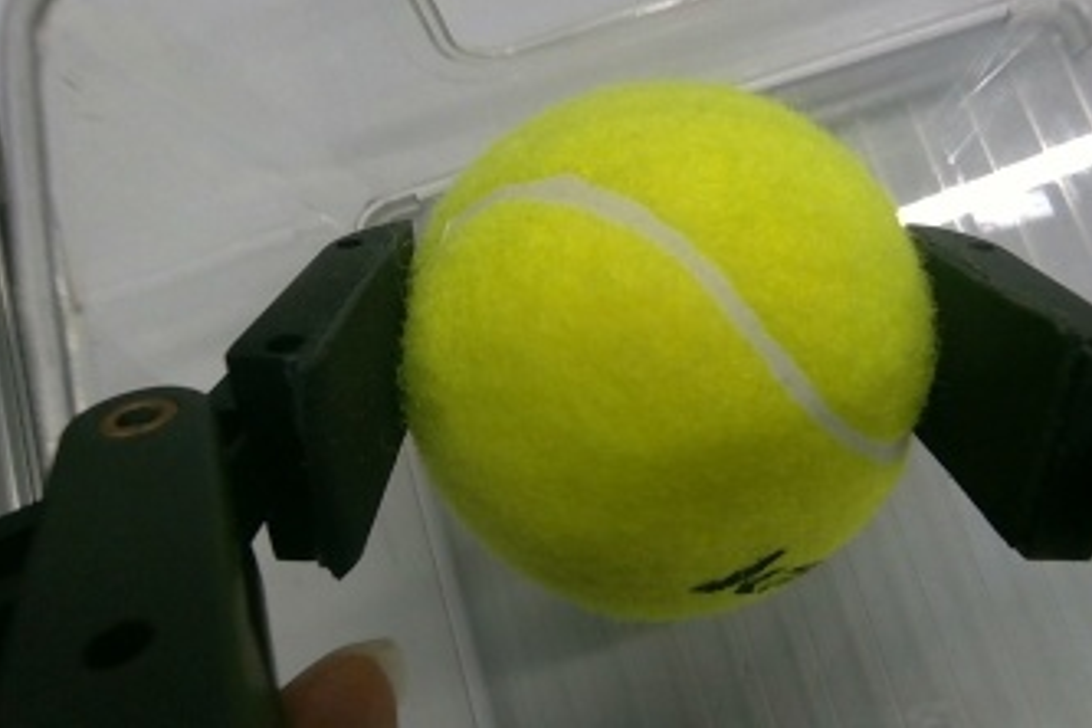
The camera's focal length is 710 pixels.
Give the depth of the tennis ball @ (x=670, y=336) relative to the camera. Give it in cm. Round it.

8 cm

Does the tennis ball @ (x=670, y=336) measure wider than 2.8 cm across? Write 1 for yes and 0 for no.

1

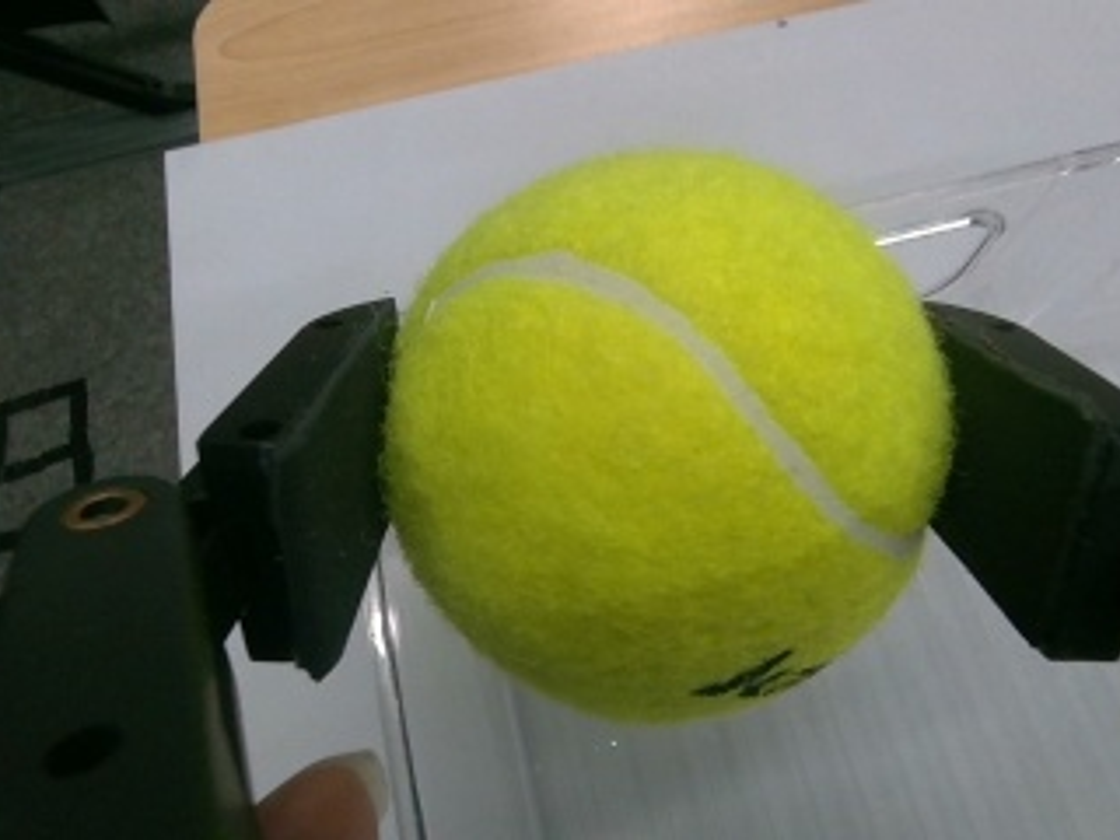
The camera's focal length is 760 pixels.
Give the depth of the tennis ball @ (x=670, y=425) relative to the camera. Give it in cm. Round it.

8 cm

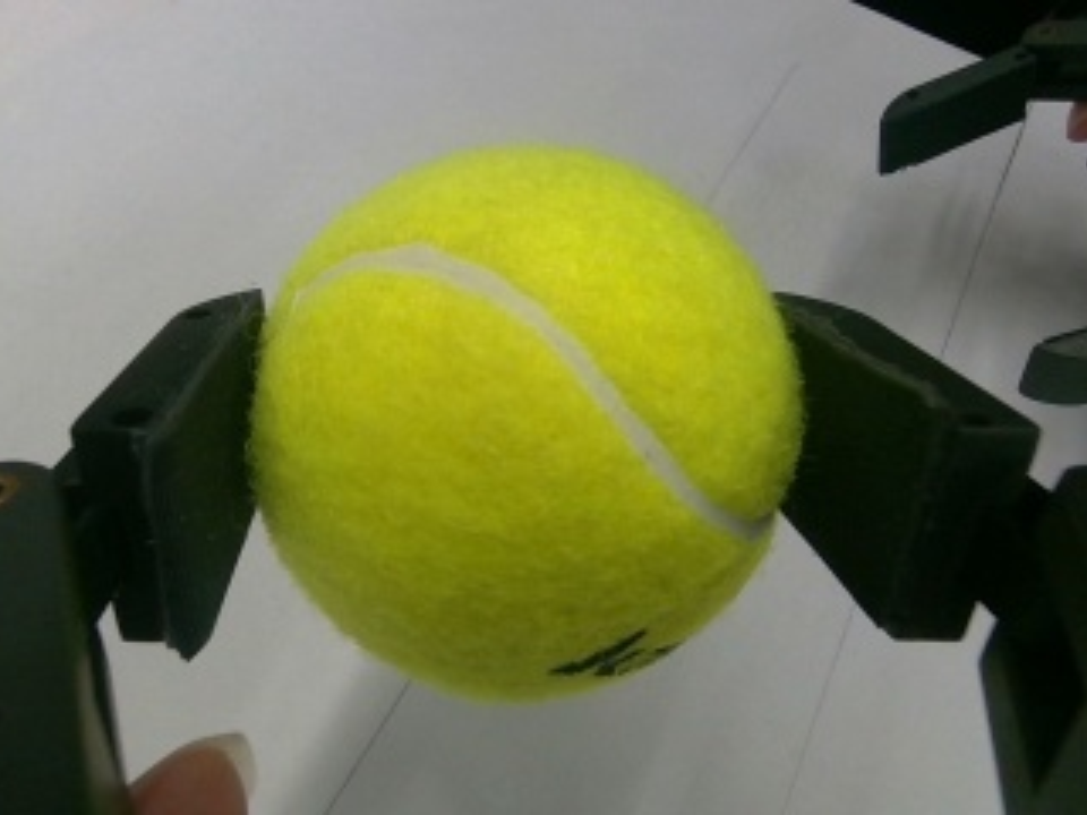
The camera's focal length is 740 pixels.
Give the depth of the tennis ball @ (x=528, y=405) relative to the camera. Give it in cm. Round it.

8 cm

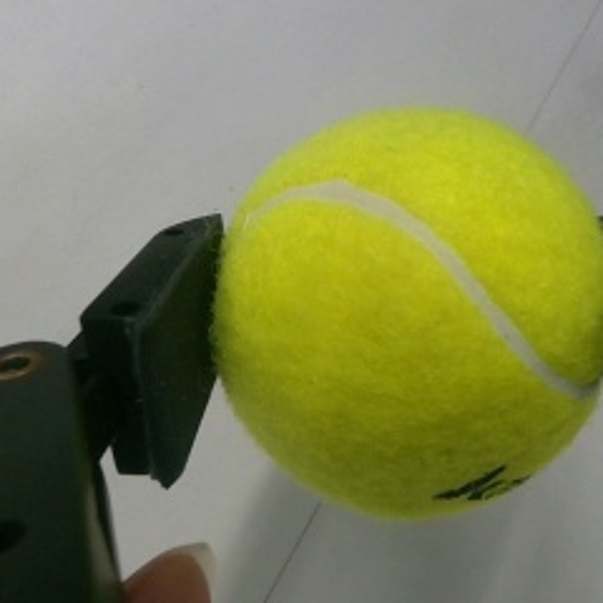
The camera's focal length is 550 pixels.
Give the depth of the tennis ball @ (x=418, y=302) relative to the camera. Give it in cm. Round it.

8 cm

